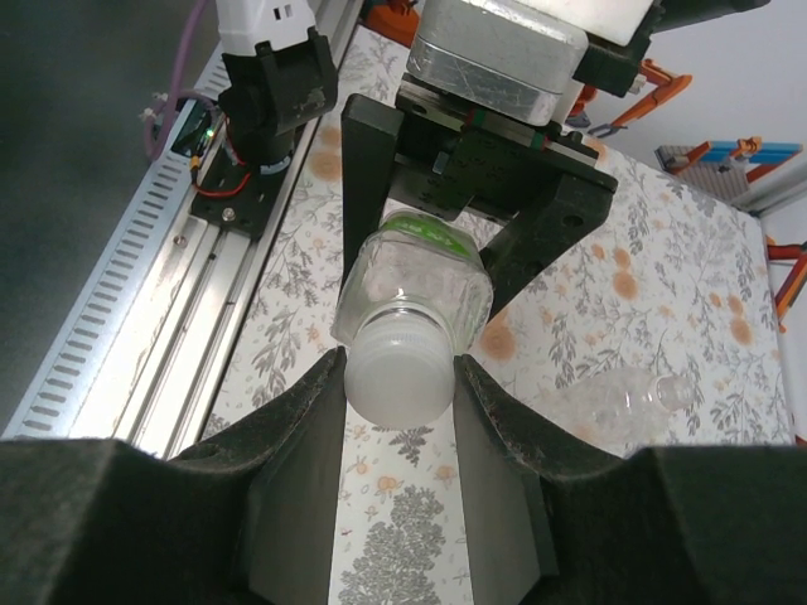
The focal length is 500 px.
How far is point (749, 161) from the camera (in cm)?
79.7
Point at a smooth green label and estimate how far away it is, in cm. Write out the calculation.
Pixel: (424, 227)
Edge pixels: (390, 217), (461, 242)
Size in pixels = sqrt((461 - 390)^2 + (242 - 217)^2) = 75 px
Actual size ≈ 3.0 cm
Depth = focal length * actual size / size in pixels = 500 * 3.0 / 75 = 20.0 cm
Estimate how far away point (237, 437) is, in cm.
8.3
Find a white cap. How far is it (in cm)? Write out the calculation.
Pixel: (399, 372)
Edge pixels: (399, 313), (399, 429)
Size in pixels = 429 - 313 = 116 px
Actual size ≈ 3.4 cm
Depth = focal length * actual size / size in pixels = 500 * 3.4 / 116 = 14.7 cm
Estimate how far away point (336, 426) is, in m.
0.120
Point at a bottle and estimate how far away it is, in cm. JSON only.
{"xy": [412, 309], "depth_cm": 15.8}
